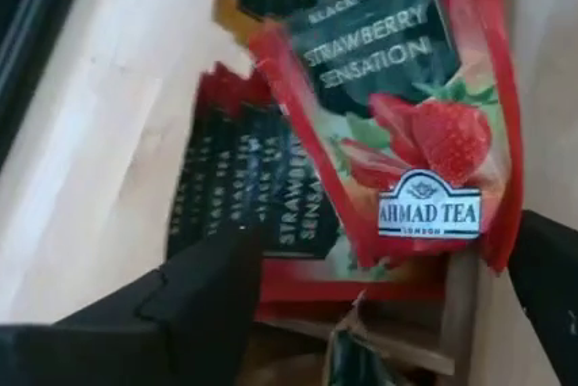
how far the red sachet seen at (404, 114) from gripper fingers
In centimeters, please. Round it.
Roughly 3 cm
